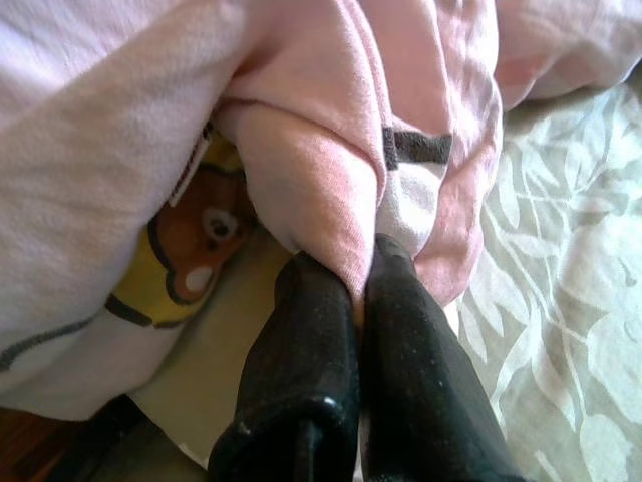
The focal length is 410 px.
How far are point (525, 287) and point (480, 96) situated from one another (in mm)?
96

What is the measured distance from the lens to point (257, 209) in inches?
3.82

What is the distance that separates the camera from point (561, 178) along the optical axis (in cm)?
20.0

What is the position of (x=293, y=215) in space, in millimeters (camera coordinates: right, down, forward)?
(-5, -5, 80)

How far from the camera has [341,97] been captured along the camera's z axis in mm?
81

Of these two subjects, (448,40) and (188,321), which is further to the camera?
(188,321)

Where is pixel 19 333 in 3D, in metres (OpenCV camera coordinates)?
(-0.061, 0.020, 0.082)

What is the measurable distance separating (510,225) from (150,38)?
16.7 centimetres

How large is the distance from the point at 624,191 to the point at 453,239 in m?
0.152

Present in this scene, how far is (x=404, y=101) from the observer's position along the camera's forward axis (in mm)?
104

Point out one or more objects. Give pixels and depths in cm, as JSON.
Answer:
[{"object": "pink blanket", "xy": [321, 151], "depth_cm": 7.9}]

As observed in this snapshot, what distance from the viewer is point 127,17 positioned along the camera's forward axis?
81 mm

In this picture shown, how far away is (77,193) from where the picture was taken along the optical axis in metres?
0.073

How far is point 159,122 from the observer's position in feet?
0.232

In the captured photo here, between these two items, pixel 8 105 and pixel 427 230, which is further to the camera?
pixel 427 230

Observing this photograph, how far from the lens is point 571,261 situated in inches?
7.65

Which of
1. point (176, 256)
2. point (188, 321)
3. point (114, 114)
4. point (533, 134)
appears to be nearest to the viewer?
point (114, 114)

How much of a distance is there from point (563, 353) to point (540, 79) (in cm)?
12.4
